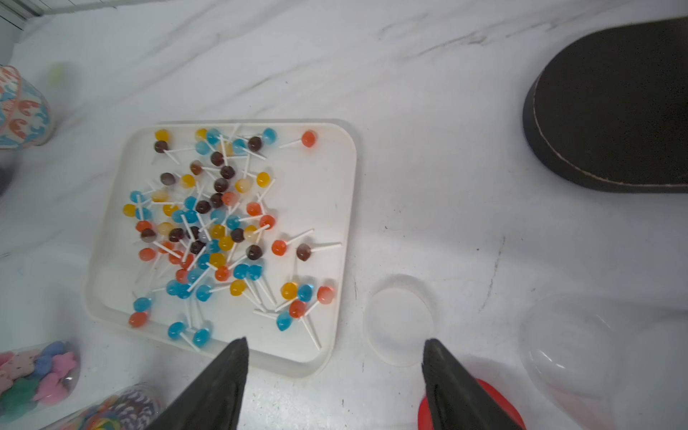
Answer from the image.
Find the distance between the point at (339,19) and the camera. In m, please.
0.277 meters
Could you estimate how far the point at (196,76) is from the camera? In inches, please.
12.6 inches
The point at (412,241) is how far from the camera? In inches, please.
8.3 inches
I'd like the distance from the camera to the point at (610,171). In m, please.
0.168 meters
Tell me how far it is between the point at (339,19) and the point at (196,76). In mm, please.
197 millimeters
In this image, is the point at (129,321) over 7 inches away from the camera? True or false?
true
